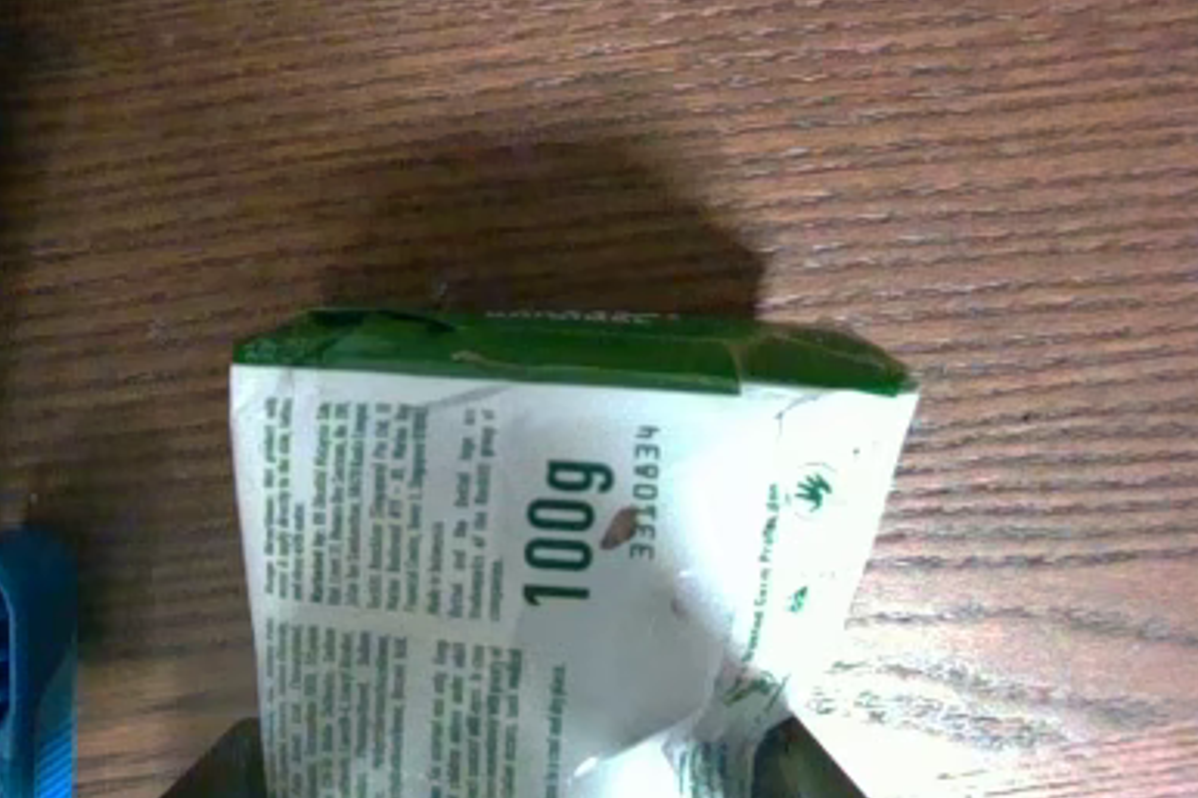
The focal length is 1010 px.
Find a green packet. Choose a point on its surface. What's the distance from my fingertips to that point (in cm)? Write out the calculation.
Where the fingertips would meet: pixel (463, 773), depth ≈ 9.5 cm
Green packet: pixel (569, 495), depth ≈ 7.1 cm
Ahead = object depth - fingertip depth = 7.1 - 9.5 = -2.4 cm
Right of the fingertips ≈ 0.7 cm
Down from the fingertips ≈ -2.8 cm
Straight-line distance = sqrt(ahead^2 + right^2 + down^2) = sqrt((-2.4)^2 + 0.7^2 + (-2.8)^2) = 3.8 cm
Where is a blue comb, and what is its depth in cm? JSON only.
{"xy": [10, 575], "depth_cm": 9.3}
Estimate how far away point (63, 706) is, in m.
0.102
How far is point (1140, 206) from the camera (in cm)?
10.9
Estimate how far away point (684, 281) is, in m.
0.105
